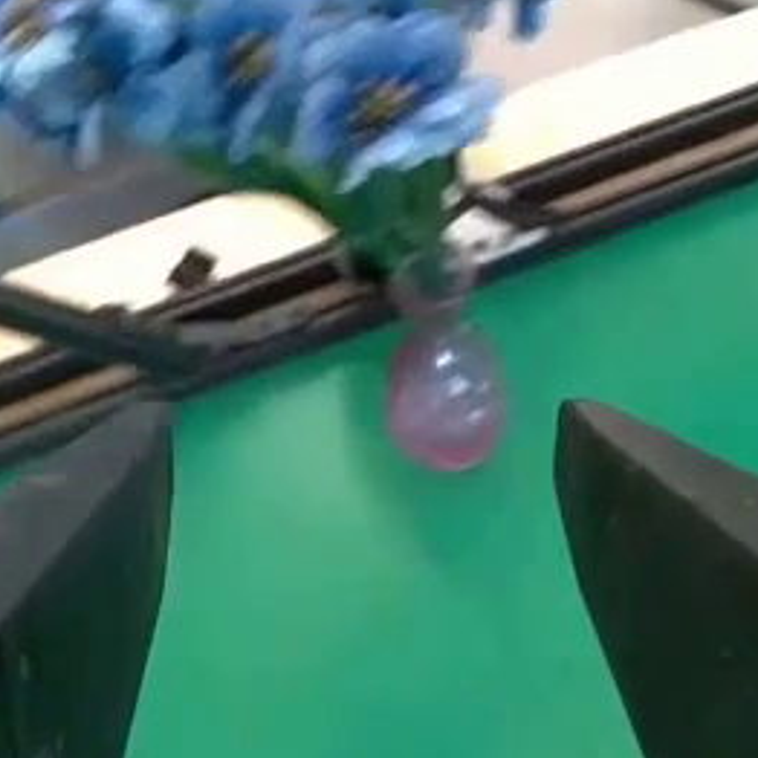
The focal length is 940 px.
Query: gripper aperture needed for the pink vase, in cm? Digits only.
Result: 4.6
